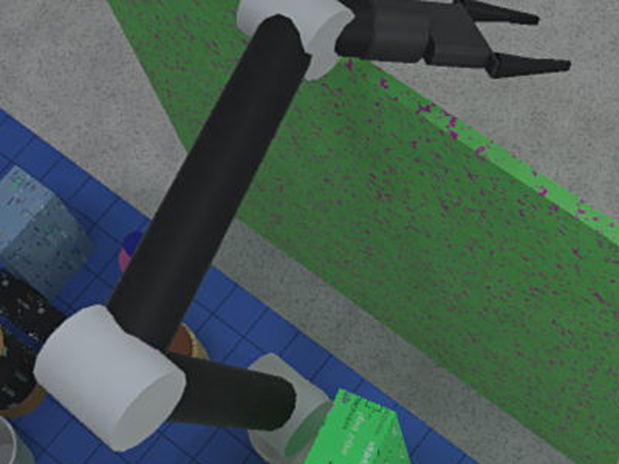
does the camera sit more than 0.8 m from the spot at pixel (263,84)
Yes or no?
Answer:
yes
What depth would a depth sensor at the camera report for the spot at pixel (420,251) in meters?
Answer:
1.73
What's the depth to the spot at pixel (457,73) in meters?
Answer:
2.47
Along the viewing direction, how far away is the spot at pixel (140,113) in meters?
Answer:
2.53
